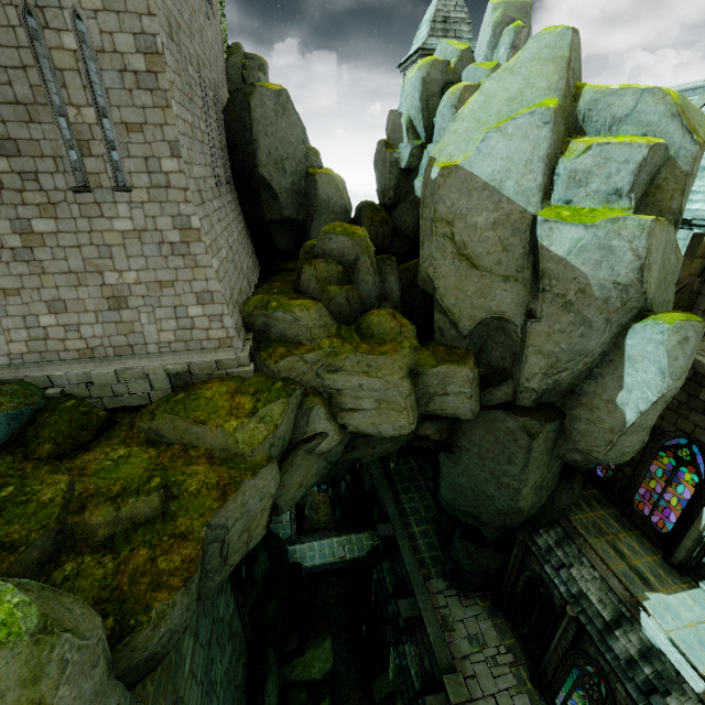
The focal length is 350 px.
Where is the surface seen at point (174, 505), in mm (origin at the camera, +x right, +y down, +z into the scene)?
(-3872, 3320, 7672)

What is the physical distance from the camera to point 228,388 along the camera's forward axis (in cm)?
1048

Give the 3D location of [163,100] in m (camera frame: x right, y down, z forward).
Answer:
(-4.66, -6.20, 8.69)

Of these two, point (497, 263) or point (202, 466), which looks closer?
point (202, 466)

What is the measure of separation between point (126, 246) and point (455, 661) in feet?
71.8

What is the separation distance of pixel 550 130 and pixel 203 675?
18793 mm

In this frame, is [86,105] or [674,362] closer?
[86,105]

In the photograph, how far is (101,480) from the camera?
8.02m

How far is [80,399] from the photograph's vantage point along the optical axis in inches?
389

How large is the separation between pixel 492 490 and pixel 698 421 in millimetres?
7420

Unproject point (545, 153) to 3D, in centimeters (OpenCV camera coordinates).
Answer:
(557, -572, 1015)

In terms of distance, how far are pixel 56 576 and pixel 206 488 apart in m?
2.81

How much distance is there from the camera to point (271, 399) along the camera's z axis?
10.0 meters

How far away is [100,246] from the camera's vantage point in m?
9.60

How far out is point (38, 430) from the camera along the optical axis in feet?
29.1

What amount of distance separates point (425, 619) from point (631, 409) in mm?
14464

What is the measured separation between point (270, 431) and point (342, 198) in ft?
51.8

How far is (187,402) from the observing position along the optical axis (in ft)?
32.3

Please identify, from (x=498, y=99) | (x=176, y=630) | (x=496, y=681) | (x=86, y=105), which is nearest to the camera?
(x=176, y=630)

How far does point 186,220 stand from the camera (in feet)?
32.2

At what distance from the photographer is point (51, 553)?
671 cm

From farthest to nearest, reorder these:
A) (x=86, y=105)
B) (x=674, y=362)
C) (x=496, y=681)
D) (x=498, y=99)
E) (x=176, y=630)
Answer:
1. (x=496, y=681)
2. (x=498, y=99)
3. (x=674, y=362)
4. (x=86, y=105)
5. (x=176, y=630)
